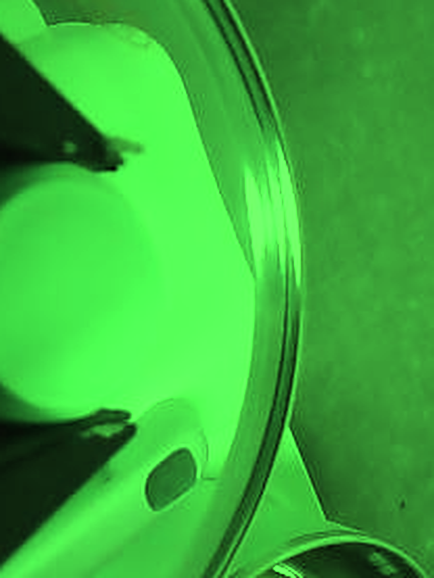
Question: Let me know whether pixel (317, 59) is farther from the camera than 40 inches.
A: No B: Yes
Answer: A

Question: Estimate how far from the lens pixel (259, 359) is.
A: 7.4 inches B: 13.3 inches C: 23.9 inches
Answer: A

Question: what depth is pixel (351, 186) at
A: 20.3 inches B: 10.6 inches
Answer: A

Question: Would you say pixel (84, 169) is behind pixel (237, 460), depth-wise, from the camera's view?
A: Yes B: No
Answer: B

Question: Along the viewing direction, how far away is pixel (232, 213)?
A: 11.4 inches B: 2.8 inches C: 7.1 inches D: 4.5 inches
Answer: C

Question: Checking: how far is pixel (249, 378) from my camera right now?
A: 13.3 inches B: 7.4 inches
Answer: B

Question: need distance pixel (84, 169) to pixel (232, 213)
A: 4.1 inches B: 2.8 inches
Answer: B

